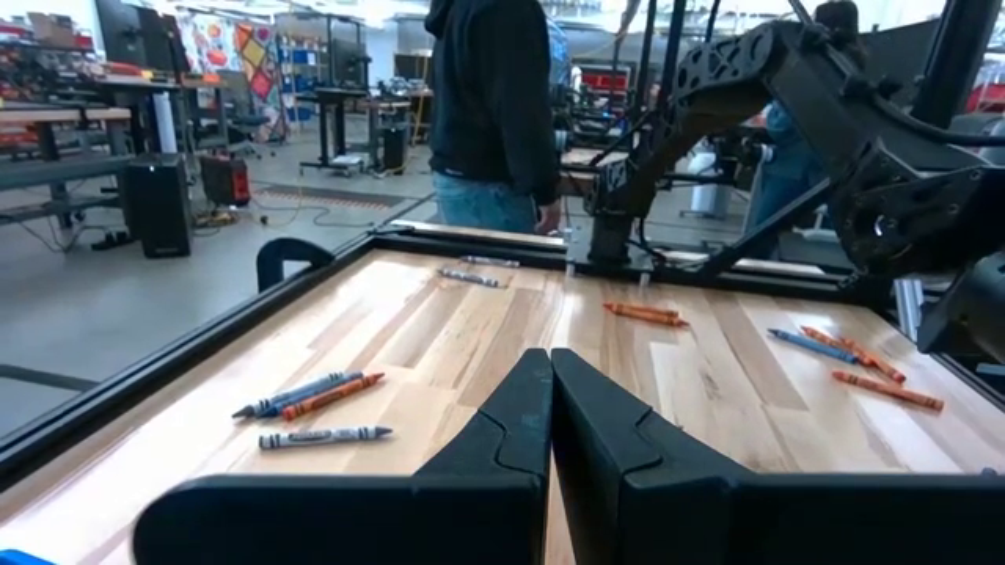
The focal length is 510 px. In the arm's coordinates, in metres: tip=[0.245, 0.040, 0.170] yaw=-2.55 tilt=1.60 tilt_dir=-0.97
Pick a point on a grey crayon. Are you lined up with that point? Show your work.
Grey crayon: at (267, 408)
Going straight down, the gripper lands: below the picture
Offset right in the picture ≈ -0.187 m
Offset up in the picture ≈ 0.241 m
Picture right, in the arm's axes = (cos(yaw), sin(yaw)) = (cos(-2.55), sin(-2.55)) = (-0.830, -0.558)
Picture up, in the arm's axes = (-sin(yaw), cos(yaw)) = (0.558, -0.830)
Move = offset right × picture right + offset up × picture up = -0.187 × (-0.830, -0.558) + 0.241 × (0.558, -0.830) = (0.290, -0.096) m
Goal = tip + move = (0.245, 0.040) + (0.290, -0.096) = (0.535, -0.056) m
Length of the move = √(0.290² + (-0.096)²) = 0.305 m
Lined up (within 0.02 m)? 0.305 ≥ 0.02, so no
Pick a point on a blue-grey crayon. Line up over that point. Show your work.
Blue-grey crayon: at (371, 432)
Going straight down, the gripper lands: below the picture
Offset right in the picture ≈ -0.102 m
Offset up in the picture ≈ 0.224 m
Picture right, in the arm's axes = (cos(yaw), sin(yaw)) = (cos(-2.55), sin(-2.55)) = (-0.830, -0.558)
Picture up, in the arm's axes = (-sin(yaw), cos(yaw)) = (0.558, -0.830)
Move = offset right × picture right + offset up × picture up = -0.102 × (-0.830, -0.558) + 0.224 × (0.558, -0.830) = (0.210, -0.129) m
Goal = tip + move = (0.245, 0.040) + (0.210, -0.129) = (0.455, -0.089) m
Length of the move = √(0.210² + (-0.129)²) = 0.246 m
Already lined up (within 0.02 m)? 0.246 ≥ 0.02, so no
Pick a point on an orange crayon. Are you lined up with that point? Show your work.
Orange crayon: at (333, 394)
Going straight down, the gripper lands: below the picture
Offset right in the picture ≈ -0.145 m
Offset up in the picture ≈ 0.270 m
Picture right, in the arm's axes = (cos(yaw), sin(yaw)) = (cos(-2.55), sin(-2.55)) = (-0.830, -0.558)
Picture up, in the arm's axes = (-sin(yaw), cos(yaw)) = (0.558, -0.830)
Move = offset right × picture right + offset up × picture up = -0.145 × (-0.830, -0.558) + 0.270 × (0.558, -0.830) = (0.271, -0.143) m
Goal = tip + move = (0.245, 0.040) + (0.271, -0.143) = (0.516, -0.103) m
Length of the move = √(0.271² + (-0.143)²) = 0.306 m
Lined up (within 0.02 m)? 0.306 ≥ 0.02, so no
